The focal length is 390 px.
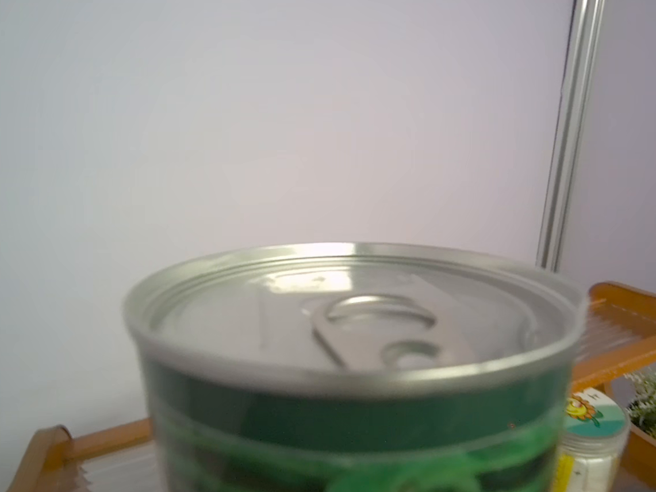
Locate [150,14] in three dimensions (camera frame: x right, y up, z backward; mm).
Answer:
(-129, 157, -320)

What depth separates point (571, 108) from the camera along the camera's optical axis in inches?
23.97

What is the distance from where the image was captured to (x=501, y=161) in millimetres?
560

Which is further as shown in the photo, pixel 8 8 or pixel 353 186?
pixel 353 186

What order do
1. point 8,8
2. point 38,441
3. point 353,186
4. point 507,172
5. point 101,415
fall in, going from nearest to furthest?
point 38,441, point 8,8, point 101,415, point 353,186, point 507,172

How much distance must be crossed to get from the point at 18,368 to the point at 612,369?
0.436 metres

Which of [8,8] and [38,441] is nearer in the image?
[38,441]

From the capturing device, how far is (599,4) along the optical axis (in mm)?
586

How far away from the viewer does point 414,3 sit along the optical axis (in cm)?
44.7

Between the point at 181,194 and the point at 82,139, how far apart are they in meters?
0.074

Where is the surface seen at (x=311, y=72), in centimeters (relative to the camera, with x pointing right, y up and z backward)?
(-1.4, 15.0, -39.3)

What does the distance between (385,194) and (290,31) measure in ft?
0.585

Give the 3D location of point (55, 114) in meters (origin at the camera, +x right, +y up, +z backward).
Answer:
(-0.187, 0.083, -0.295)

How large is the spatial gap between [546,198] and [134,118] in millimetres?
599

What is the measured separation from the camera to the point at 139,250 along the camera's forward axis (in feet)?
1.082

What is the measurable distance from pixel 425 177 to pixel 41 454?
43.3cm

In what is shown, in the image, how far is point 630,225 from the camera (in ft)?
1.904

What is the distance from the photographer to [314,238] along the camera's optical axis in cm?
41.4

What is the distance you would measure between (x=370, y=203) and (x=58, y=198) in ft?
0.937

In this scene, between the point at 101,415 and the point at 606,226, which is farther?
the point at 606,226

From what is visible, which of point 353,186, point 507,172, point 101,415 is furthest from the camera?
point 507,172

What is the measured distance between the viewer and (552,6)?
0.572 metres

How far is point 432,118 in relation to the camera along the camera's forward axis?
18.92 inches
